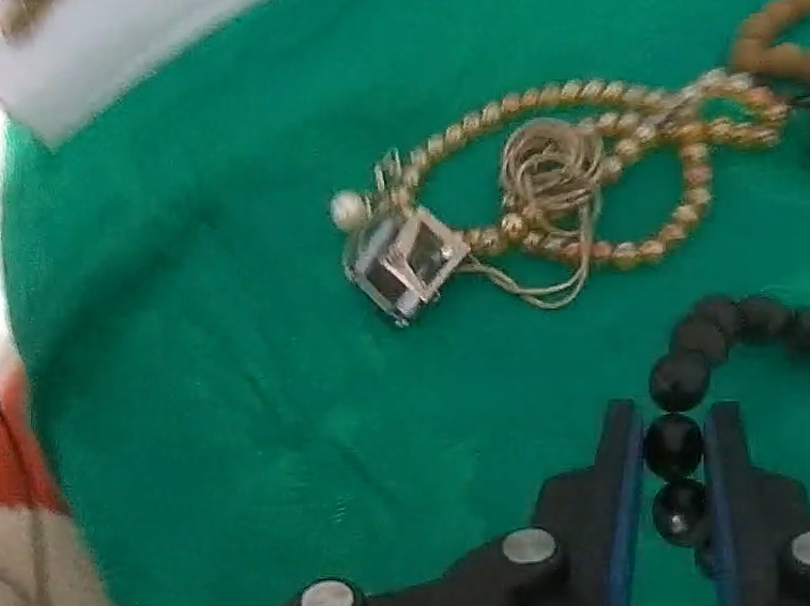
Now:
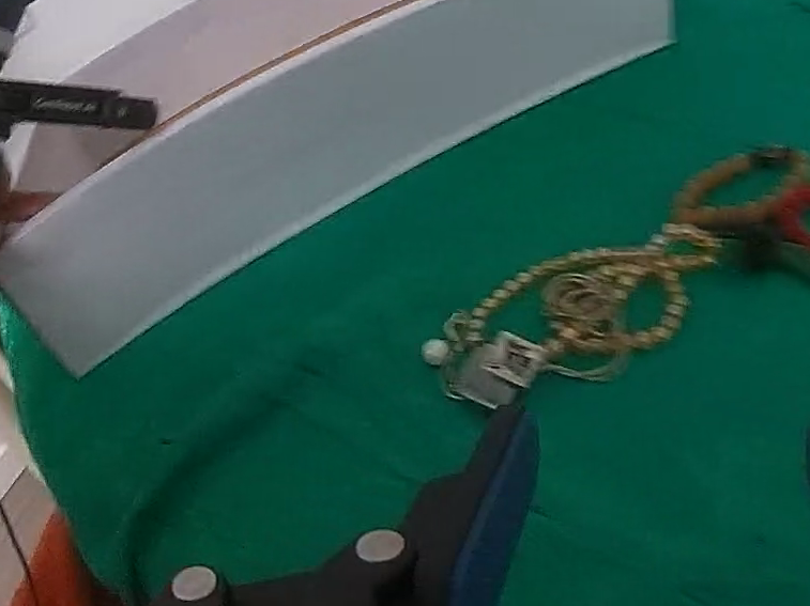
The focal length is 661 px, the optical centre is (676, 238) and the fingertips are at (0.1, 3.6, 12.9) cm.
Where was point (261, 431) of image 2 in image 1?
[139, 300]
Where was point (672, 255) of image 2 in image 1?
[710, 119]
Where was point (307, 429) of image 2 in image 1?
[182, 308]
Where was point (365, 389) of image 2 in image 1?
[261, 255]
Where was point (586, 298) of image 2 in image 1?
[552, 171]
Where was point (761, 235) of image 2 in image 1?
out of view
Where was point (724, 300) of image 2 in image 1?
[770, 211]
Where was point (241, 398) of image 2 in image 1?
[130, 245]
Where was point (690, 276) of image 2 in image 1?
[728, 158]
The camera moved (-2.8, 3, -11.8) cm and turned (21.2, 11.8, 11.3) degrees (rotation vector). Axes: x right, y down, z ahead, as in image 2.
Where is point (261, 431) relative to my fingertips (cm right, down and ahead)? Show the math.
In image 1: (139, 300)
Lens distortion: too large to triangulate
Depth by eye ≈ 23.2 cm
Right of the camera ≈ -17.7 cm
Down from the camera ≈ 8.2 cm
Offset = (right, down, depth) - fingertips = (-17.7, 8.2, 23.2) - (0.1, 3.6, 12.9) = (-17.8, 4.6, 10.3) cm
Would closing now pinch that exact spot? no
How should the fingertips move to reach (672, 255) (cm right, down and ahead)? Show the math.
In image 1: (710, 119)
Lens distortion: small
With the camera's turn undone = (710, 119) rotated by (-21.2, -11.8, -11.3) degrees = (572, 375)
Disparity in y = 375 - 255 = 120 px
Pixels from centre = 375 - 238 = 137 px
Depth = (focal length · move down - pixels from centre · move ahead) / disparity = (661 · 3 - 137 · (-11.8)) / 120 = (1983 - (-1616.6)) / 120 = 3599.6 / 120 = 30.0 cm
Right of the camera = (x - centre x) · depth / focal length = (672 - 676) · 30.0 / 661 = -0.2 cm
Down from the camera = (y - centre y) · depth / focal length = (255 - 238) · 30.0 / 661 = 0.8 cm
Offset = (right, down, depth) - fingertips = (-0.2, 0.8, 30.0) - (0.1, 3.6, 12.9) = (-0.3, -2.8, 17.1) cm
Would closing now pinch that exact spot? no
